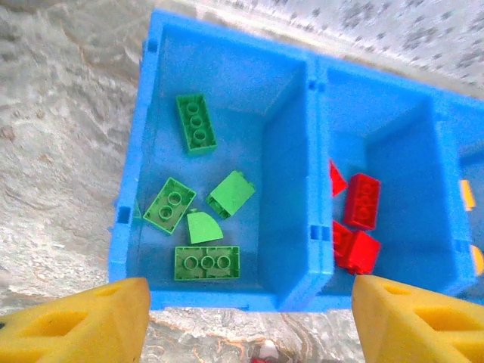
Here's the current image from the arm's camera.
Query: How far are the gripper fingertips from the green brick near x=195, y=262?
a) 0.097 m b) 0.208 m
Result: b
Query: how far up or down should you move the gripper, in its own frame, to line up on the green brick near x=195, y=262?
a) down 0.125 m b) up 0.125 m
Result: a
